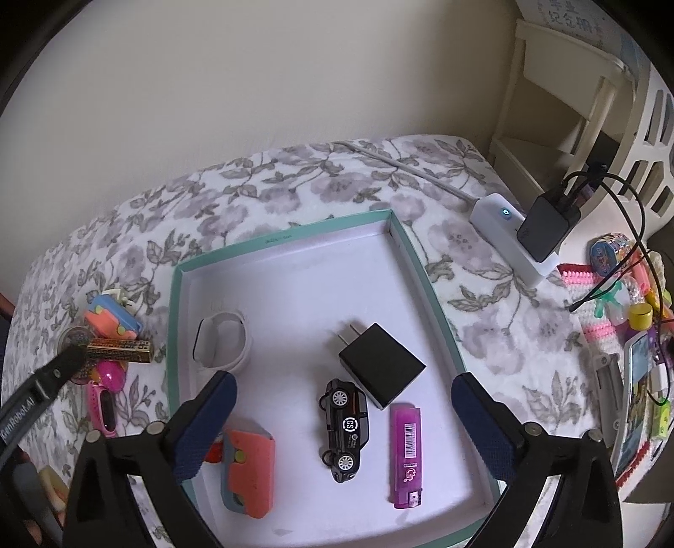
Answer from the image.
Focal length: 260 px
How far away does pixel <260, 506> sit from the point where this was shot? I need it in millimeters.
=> 136 mm
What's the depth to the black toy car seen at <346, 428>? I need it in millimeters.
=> 153 mm
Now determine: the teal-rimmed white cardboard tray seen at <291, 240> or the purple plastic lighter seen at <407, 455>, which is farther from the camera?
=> The teal-rimmed white cardboard tray
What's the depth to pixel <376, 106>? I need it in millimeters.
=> 341 mm
